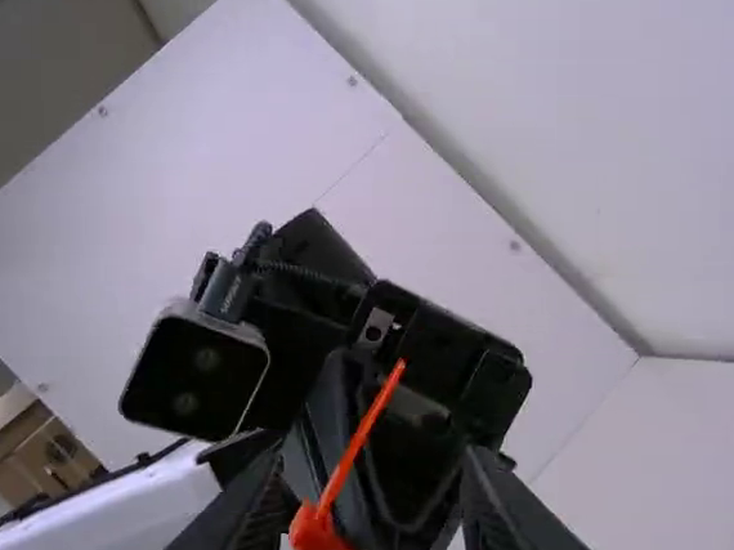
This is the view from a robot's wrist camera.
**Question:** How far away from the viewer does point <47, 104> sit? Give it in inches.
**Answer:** ~43.5 in

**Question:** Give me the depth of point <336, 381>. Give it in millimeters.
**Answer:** ~159 mm

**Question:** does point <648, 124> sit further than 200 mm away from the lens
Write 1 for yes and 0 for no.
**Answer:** 1

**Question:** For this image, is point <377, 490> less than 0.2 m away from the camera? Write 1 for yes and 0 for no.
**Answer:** 1

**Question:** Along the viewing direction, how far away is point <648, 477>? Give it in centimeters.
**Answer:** ~64.1 cm

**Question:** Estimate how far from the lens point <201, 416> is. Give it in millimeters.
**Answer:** ~176 mm

